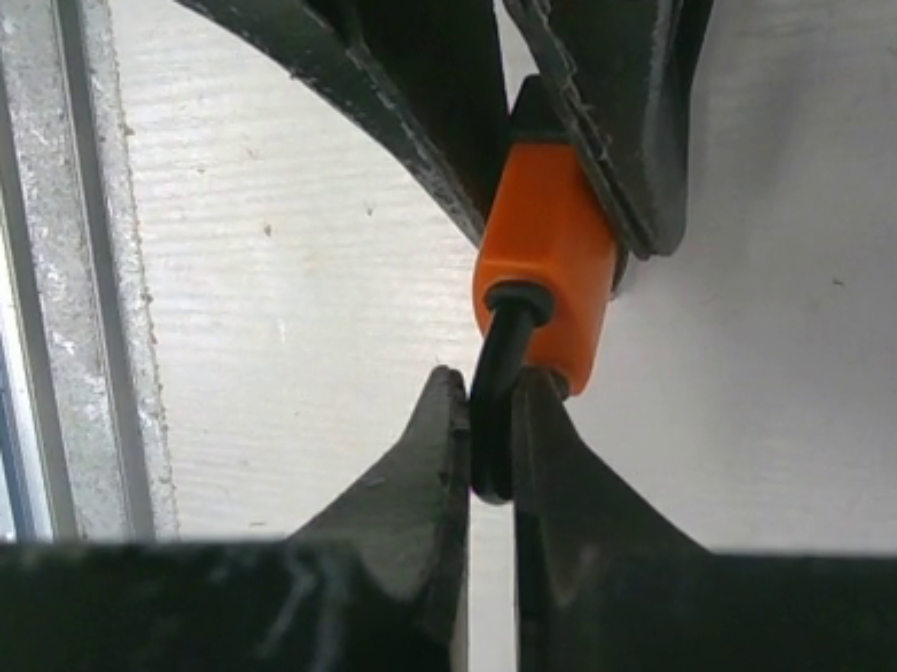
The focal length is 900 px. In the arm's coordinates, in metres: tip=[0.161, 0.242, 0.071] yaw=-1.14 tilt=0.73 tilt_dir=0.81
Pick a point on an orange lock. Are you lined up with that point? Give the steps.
Orange lock: at (551, 239)
Where the gripper would land, going straight down: (582, 304)
Offset right in the picture ~ 0.009 m (measured parallel to the ground, though from here the point appears left of the landing spot)
Offset up in the picture ~ 0.024 m
Picture right, in the arm's axes = (cos(yaw), sin(yaw)) = (cos(-1.14), sin(-1.14)) = (0.418, -0.909)
Picture up, in the arm's axes = (-sin(yaw), cos(yaw)) = (0.909, 0.418)
Move = offset right * picture right + offset up * picture up = 0.009 * (0.418, -0.909) + 0.024 * (0.909, 0.418) = (0.026, 0.002) m
New position = tip + move = (0.161, 0.242) + (0.026, 0.002) = (0.187, 0.244) m
Distance to move = sqrt(0.026**2 + 0.002**2) = 0.026 m
Lined up (within 0.02 m)? 0.026 >= 0.02, so no
